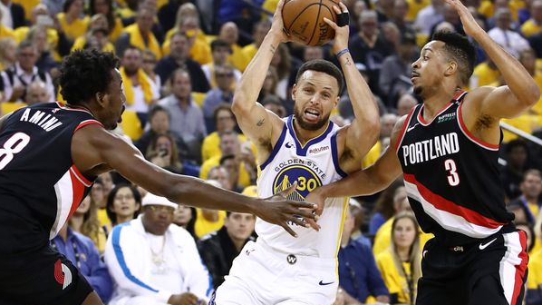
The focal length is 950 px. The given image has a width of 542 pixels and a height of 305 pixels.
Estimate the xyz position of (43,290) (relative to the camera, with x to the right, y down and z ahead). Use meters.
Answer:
(-1.17, 0.71, 4.89)

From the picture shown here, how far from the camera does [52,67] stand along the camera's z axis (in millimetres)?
11791

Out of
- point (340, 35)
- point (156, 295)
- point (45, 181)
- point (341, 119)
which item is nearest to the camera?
point (45, 181)

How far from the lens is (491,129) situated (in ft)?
17.8

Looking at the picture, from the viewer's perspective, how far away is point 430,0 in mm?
18213

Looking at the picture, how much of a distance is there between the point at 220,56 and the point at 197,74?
1.44 ft

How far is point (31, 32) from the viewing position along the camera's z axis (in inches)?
466

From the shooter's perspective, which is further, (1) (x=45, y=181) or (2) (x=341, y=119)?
(2) (x=341, y=119)

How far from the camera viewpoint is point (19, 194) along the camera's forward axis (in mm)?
4771

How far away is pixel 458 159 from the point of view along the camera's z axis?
17.9ft

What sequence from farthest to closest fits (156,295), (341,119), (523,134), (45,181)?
(523,134)
(341,119)
(156,295)
(45,181)

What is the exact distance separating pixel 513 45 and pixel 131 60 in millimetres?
7256

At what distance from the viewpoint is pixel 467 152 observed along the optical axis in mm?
5444

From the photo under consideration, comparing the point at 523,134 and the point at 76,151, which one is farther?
the point at 523,134

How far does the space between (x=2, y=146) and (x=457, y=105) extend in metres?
2.58

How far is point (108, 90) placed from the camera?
514 centimetres

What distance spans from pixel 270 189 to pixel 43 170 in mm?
1492

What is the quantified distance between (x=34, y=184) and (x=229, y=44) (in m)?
9.11

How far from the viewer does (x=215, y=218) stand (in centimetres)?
1017

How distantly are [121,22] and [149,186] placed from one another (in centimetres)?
961

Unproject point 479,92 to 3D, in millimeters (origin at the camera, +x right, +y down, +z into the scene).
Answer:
(1199, -346, 5452)

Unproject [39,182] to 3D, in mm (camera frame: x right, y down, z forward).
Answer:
(-1167, 153, 4790)

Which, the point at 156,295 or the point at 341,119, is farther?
the point at 341,119
